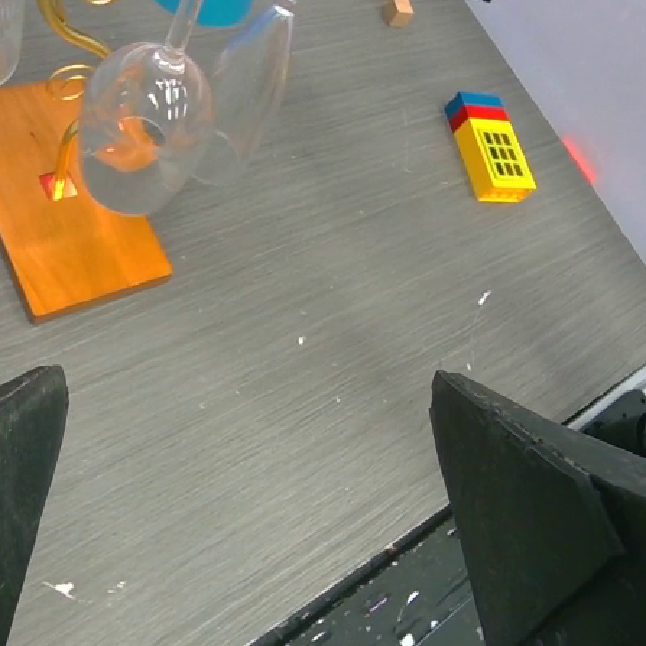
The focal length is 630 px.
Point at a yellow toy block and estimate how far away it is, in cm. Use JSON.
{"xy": [497, 168], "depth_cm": 72.4}
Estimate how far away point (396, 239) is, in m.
0.67
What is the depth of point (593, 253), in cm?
77.6
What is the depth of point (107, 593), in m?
0.44
